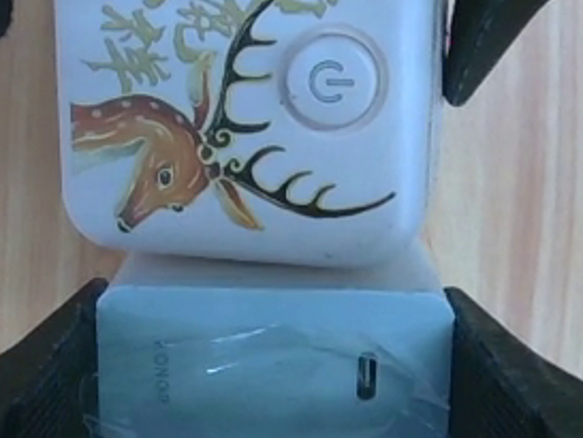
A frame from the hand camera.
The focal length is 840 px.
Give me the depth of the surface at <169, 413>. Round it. It's about 5 in away.
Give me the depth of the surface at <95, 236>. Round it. It's about 5 in away.
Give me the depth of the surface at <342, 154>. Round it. It's about 5 in away.
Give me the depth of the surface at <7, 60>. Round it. It's about 11 in away.
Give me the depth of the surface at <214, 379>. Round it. It's about 5 in away.
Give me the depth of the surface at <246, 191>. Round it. It's about 5 in away.
